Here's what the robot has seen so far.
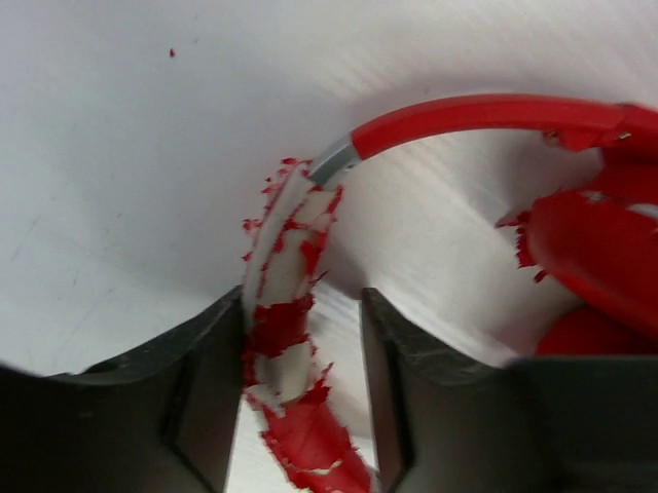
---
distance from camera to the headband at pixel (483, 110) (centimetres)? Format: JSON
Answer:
{"result_cm": 10.5}
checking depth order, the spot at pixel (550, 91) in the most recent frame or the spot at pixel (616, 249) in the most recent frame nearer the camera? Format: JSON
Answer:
{"result": "spot at pixel (616, 249) in the most recent frame"}
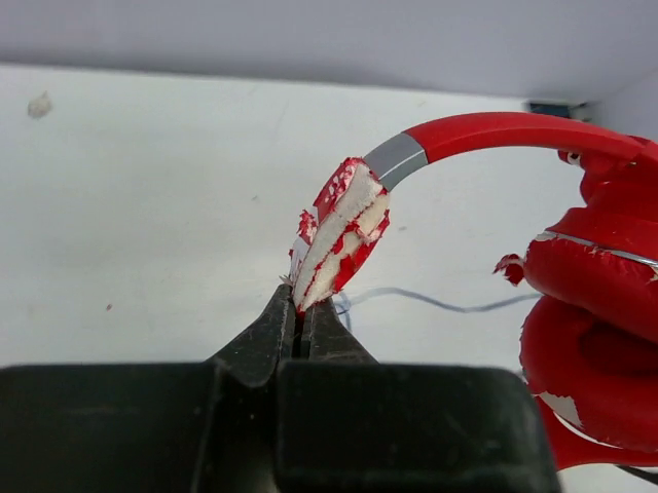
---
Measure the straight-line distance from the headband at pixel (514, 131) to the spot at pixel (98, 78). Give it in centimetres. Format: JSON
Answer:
{"result_cm": 50.8}
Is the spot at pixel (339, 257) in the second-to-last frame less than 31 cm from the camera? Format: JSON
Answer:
{"result": true}
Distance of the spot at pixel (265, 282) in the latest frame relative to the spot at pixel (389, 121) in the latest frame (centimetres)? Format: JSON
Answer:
{"result_cm": 28.9}
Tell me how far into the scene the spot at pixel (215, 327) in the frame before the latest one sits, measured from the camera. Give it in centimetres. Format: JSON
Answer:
{"result_cm": 10.3}
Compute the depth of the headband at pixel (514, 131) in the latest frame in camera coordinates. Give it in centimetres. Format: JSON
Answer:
{"result_cm": 10.9}
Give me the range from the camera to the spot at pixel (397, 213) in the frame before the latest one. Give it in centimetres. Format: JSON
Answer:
{"result_cm": 13.9}
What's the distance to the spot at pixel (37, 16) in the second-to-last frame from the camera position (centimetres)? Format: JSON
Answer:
{"result_cm": 10.7}
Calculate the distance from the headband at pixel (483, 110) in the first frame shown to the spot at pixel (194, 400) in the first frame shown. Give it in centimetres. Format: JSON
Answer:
{"result_cm": 9.9}
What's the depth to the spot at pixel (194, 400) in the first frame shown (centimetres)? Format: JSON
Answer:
{"result_cm": 8.6}
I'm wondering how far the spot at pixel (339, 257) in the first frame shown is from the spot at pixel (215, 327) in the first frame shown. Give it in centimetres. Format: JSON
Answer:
{"result_cm": 5.6}
